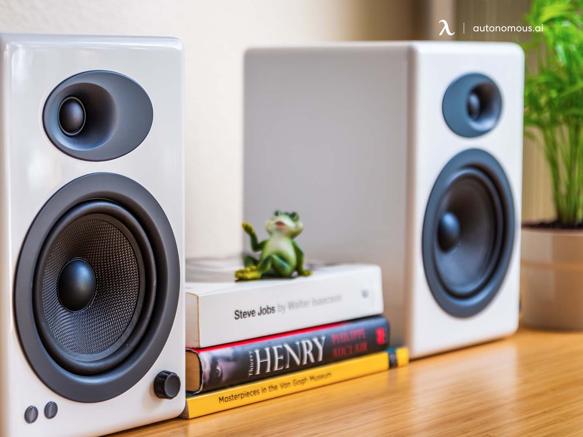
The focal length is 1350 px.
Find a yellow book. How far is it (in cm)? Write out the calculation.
Pixel: (294, 382)
Edge pixels: (180, 414), (409, 355)
Span in pixels = √((409 − 180)² + (414 − 355)²) = 236 px
Real span ≈ 18.5 cm
Depth = focal length × real span / span in pixels = 1350 × 18.5 / 236 = 105.8 cm
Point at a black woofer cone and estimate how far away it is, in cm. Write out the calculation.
Pixel: (46, 305)
Edge pixels: (81, 401), (113, 174)
Span in pixels = √((113 − 81)² + (401 − 174)²) = 229 px
Real span ≈ 15.6 cm
Depth = focal length × real span / span in pixels = 1350 × 15.6 / 229 = 92.0 cm
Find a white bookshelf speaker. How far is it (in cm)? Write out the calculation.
Pixel: (398, 172)
Edge pixels: (298, 47), (517, 324)
Span in pixels = √((517 − 298)² + (324 − 47)²) = 353 px
Real span ≈ 30.8 cm
Depth = focal length × real span / span in pixels = 1350 × 30.8 / 353 = 117.8 cm
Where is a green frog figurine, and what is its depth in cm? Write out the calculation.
Pixel: (275, 249)
Edge pixels: (249, 280), (298, 215)
Span in pixels = √((298 − 249)² + (280 − 215)²) = 81 px
Real span ≈ 6.5 cm
Depth = focal length × real span / span in pixels = 1350 × 6.5 / 81 = 108.3 cm
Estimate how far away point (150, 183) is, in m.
0.939
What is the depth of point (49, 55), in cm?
88.4
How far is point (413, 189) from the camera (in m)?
1.124
